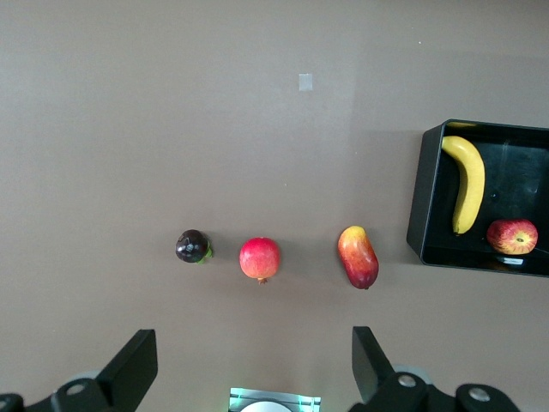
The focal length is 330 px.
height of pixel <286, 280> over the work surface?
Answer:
around 0.0 in
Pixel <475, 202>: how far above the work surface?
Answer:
around 1.6 in
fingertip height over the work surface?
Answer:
around 19.3 in
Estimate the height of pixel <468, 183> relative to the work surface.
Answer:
around 1.5 in
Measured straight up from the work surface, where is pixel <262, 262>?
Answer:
around 2.7 in
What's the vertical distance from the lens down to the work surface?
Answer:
around 25.3 in
